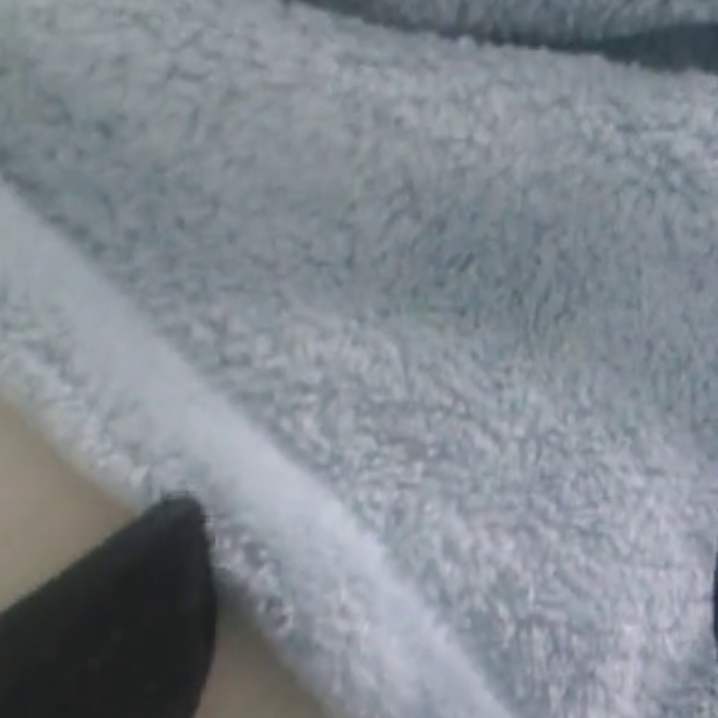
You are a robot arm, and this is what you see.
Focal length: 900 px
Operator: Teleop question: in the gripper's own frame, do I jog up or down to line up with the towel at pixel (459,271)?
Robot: You'd move up.
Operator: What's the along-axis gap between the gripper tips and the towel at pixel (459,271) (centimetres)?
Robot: 3.1 centimetres or so.
